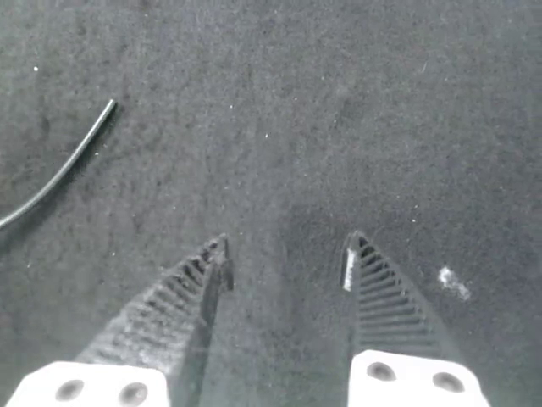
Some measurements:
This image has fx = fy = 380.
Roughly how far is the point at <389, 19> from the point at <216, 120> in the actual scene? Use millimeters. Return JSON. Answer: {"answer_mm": 80}
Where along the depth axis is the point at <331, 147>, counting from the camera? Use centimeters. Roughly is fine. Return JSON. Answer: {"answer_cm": 15}
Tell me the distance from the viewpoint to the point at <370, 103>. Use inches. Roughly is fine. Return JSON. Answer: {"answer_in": 6}
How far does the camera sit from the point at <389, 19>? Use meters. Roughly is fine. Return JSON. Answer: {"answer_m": 0.15}
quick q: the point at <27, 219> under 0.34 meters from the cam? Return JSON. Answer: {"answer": true}
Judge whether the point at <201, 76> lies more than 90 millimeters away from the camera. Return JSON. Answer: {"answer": true}
